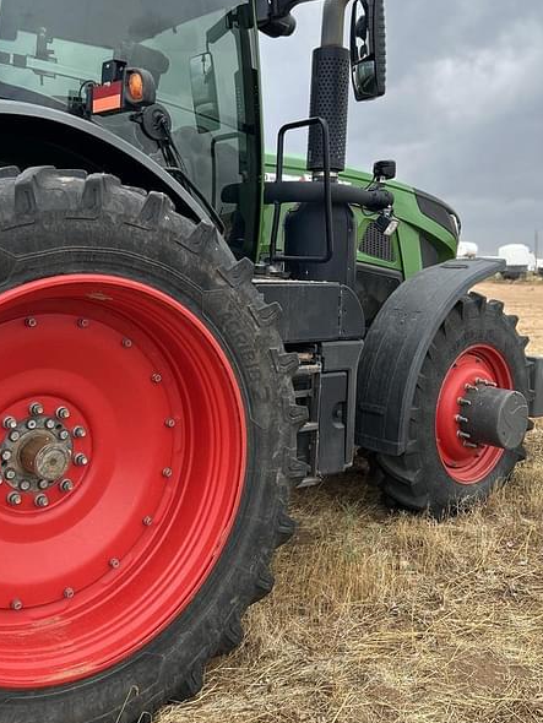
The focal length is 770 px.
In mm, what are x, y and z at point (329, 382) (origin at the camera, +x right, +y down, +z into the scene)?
(245, 89, 3308)

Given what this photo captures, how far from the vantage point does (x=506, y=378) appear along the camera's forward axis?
452 centimetres

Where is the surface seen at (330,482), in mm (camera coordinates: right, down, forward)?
(345, 704, 4604)

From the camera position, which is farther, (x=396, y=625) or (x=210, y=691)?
(x=396, y=625)

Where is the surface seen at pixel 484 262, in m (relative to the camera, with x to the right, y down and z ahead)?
(1.24, -0.58, 4.48)

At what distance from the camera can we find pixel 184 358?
8.13ft

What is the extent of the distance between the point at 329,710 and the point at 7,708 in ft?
3.08

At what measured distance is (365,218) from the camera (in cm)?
445

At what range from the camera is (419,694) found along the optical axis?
250 centimetres

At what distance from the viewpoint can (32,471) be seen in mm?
2257

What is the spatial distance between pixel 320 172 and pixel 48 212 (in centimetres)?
194

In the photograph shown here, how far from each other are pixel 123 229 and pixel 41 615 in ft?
3.74

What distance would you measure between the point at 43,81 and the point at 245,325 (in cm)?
116

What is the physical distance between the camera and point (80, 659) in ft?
7.24

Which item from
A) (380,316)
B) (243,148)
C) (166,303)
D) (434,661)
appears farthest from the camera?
(380,316)

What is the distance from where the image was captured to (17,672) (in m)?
2.09

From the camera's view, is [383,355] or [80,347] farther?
[383,355]

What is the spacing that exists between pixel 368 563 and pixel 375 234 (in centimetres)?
203

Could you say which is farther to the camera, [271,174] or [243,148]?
[271,174]

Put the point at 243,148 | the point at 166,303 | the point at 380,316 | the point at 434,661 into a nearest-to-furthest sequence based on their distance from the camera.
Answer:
the point at 166,303 < the point at 434,661 < the point at 243,148 < the point at 380,316

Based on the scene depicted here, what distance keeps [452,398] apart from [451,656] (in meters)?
1.62

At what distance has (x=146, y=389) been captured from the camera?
2.50 metres

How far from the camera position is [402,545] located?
368 cm
